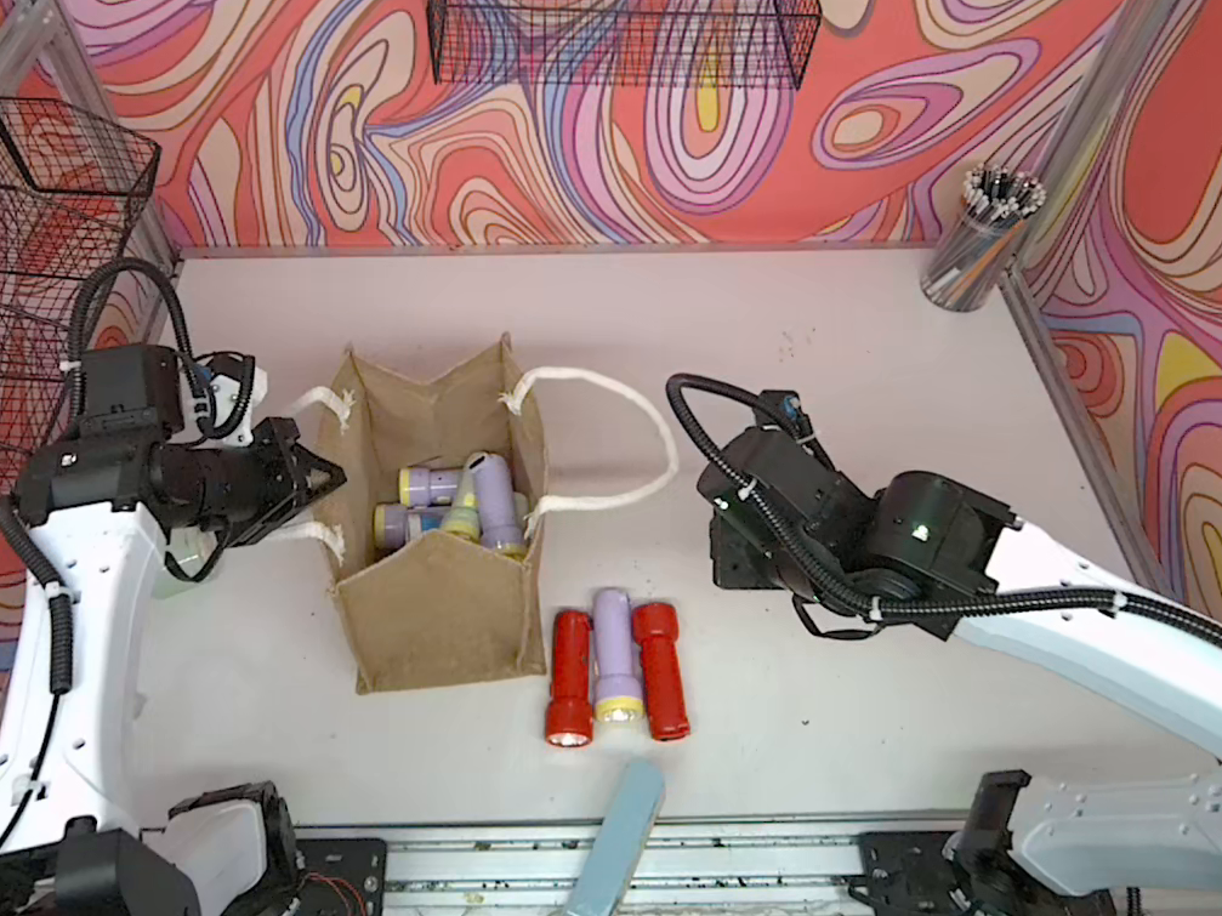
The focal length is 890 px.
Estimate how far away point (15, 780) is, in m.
0.41
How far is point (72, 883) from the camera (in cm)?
37.7
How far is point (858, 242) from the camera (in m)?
1.26
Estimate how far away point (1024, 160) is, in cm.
116.2
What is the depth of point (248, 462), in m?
0.67
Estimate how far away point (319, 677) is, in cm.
86.5
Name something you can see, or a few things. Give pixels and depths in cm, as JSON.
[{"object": "silver metal pen cup", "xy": [962, 272], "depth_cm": 111.5}]
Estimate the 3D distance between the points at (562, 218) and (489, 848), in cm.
76.9
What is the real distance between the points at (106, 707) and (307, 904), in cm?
41.4
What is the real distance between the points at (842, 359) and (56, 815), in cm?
94.6
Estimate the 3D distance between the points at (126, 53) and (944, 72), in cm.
94.9
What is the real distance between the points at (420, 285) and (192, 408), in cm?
64.1
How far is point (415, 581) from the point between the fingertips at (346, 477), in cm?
11.6
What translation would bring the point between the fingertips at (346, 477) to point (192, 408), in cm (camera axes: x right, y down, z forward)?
-10.4, -6.5, -7.1
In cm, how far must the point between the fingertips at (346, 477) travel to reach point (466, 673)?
23.8
